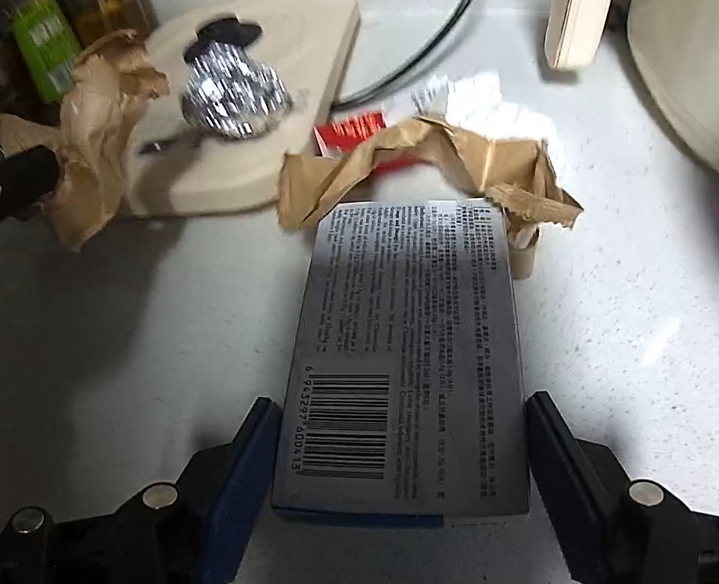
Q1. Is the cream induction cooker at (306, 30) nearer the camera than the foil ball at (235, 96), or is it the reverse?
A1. The foil ball is closest.

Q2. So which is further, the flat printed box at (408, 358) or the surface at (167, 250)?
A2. The surface at (167, 250) is the farther one.

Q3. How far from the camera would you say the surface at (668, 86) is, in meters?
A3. Maybe 0.204 metres.

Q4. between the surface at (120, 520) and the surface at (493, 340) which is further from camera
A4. The surface at (493, 340) is the farther one.

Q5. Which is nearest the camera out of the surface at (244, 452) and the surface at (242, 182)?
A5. The surface at (244, 452) is nearer the lens.

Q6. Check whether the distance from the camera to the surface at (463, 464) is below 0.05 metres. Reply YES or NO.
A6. NO

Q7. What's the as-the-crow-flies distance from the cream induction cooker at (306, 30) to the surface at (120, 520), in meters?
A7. I'd say 0.297 metres.

